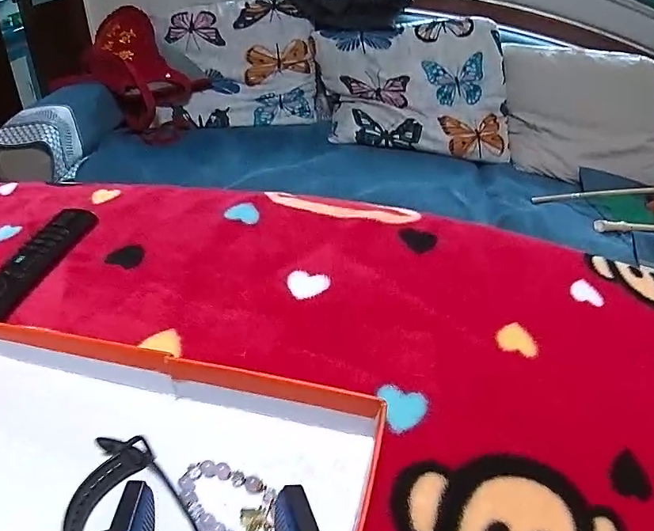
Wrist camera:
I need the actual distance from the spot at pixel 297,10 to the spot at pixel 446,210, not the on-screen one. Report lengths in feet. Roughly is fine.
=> ~3 feet
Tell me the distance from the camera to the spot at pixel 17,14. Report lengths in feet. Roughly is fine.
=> ~7 feet
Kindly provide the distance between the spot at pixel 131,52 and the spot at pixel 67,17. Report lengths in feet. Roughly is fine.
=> ~4 feet
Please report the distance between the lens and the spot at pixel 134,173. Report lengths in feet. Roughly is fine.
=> ~4 feet
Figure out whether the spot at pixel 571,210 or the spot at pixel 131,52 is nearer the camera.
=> The spot at pixel 571,210
